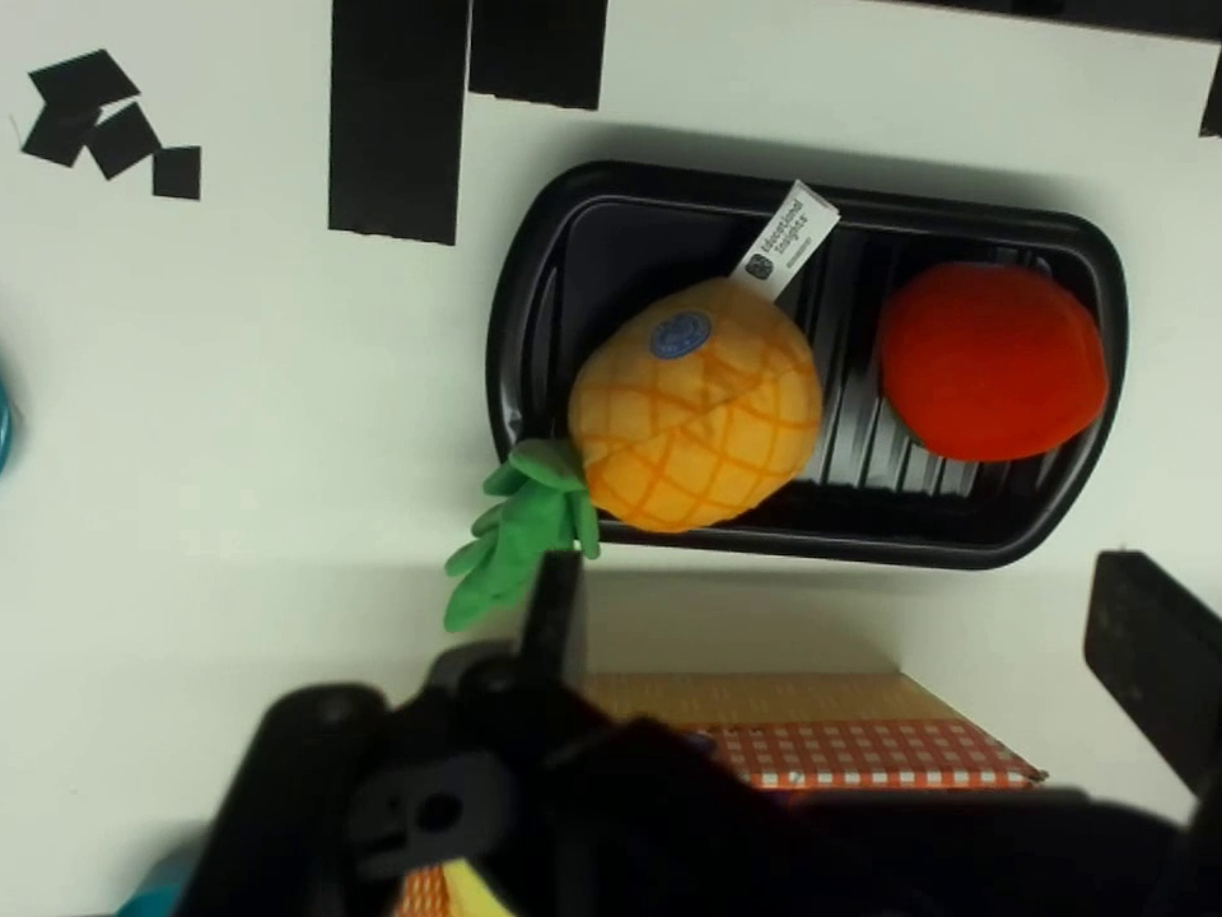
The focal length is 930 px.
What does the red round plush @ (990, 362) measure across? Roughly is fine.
About 8 cm, judging by the image.
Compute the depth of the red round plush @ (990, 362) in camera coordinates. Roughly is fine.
Its depth is about 33 cm.
